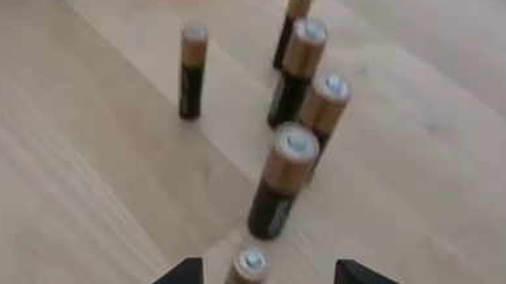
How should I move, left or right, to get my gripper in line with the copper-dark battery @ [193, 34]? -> Confirmed: left.
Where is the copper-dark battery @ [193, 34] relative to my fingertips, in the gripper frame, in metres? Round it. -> It's 0.03 m left, 0.06 m up and 0.07 m forward in the gripper's frame.
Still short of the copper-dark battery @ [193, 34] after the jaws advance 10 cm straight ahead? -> Nope
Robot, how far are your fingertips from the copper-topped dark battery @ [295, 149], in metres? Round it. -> Distance is 0.04 m.
